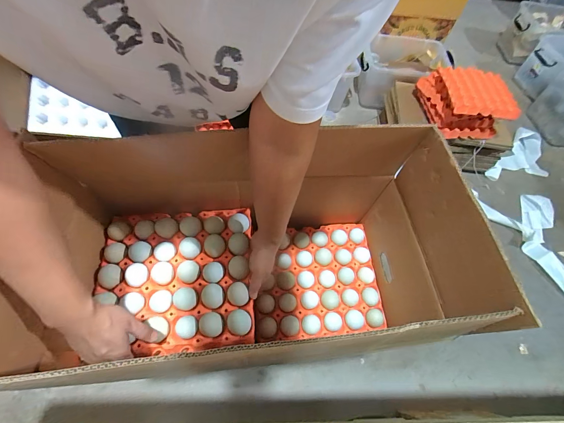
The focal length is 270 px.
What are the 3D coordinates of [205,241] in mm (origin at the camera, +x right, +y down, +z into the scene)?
(-152, 60, 535)

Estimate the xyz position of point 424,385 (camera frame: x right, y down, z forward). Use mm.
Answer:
(486, 592, 911)

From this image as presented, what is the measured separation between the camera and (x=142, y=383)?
33.72 inches

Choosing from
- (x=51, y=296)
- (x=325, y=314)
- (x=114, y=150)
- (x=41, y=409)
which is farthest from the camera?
(x=41, y=409)

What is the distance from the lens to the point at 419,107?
124.2 centimetres

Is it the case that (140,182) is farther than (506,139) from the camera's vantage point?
No

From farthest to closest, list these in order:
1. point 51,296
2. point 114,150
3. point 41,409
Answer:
point 41,409 → point 114,150 → point 51,296

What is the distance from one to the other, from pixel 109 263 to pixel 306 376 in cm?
72.5

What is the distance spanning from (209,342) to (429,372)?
868 millimetres

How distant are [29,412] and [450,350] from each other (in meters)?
1.370

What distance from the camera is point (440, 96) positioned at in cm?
116.3

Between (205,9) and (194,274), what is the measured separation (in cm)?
43.1

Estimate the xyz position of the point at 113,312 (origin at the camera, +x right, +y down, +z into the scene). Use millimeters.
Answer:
(-220, 132, 350)

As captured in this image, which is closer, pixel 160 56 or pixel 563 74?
pixel 160 56

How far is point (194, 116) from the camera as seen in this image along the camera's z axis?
35.7cm

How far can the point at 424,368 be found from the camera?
3.086 ft

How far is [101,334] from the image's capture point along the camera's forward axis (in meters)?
0.335

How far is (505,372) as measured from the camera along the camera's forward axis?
950mm

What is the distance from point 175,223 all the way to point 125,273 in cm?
12.6

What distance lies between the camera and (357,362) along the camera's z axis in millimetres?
933

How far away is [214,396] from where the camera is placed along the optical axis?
84.1 centimetres

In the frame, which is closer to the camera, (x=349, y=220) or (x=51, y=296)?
(x=51, y=296)

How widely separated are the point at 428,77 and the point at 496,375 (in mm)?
1233
